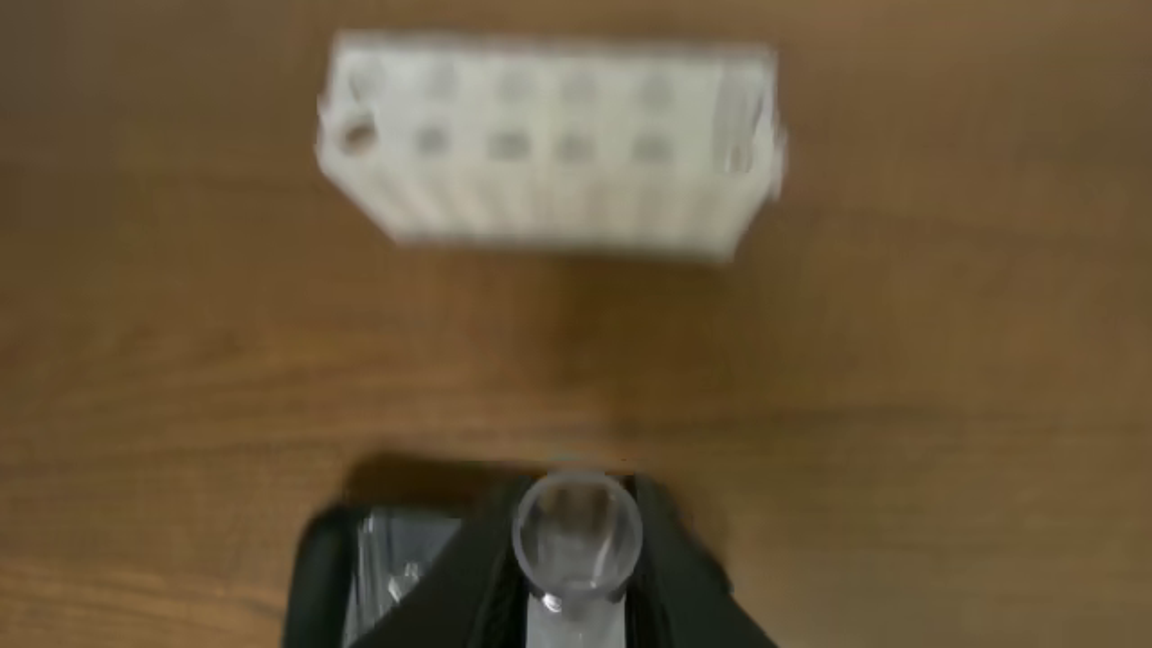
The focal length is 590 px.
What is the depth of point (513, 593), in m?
0.088
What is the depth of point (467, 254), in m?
0.310
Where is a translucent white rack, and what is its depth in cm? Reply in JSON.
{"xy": [501, 143], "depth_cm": 22.8}
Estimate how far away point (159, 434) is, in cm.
30.1
